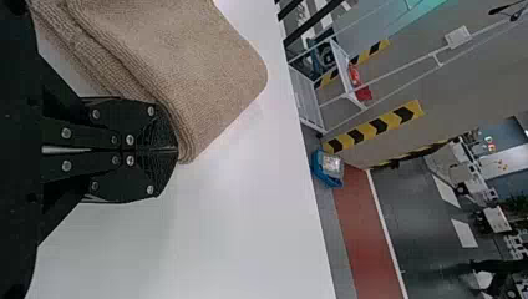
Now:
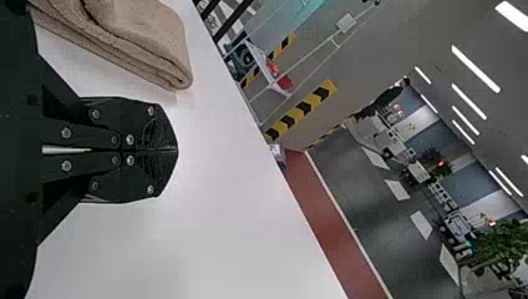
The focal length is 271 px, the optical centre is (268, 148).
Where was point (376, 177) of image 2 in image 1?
[442, 214]
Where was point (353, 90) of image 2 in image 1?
[443, 118]
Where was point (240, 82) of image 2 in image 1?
[314, 82]
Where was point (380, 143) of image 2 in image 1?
[456, 176]
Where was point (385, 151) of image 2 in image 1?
[460, 185]
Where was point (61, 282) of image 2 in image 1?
out of view
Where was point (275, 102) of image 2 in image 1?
[347, 113]
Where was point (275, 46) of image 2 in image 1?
[362, 51]
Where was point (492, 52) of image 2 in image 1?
out of view
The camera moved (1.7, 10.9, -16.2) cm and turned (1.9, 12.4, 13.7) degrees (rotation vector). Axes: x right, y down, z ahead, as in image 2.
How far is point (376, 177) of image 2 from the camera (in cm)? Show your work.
Match in image 1: (442, 214)
Lens distortion: small
Without the rotation = (442, 214) rotated by (-1.9, -12.4, -13.7) degrees = (380, 184)
Disparity in y = 184 − 177 = 7 px, too small to triangulate
Depth ≈ 579.2 cm
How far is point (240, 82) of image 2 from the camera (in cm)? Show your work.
Match in image 1: (314, 82)
Lens distortion: small
Without the rotation = (314, 82) rotated by (-1.9, -12.4, -13.7) degrees = (240, 90)
Disparity in y = 90 − 82 = 8 px, too small to triangulate
Depth ≈ 274.6 cm
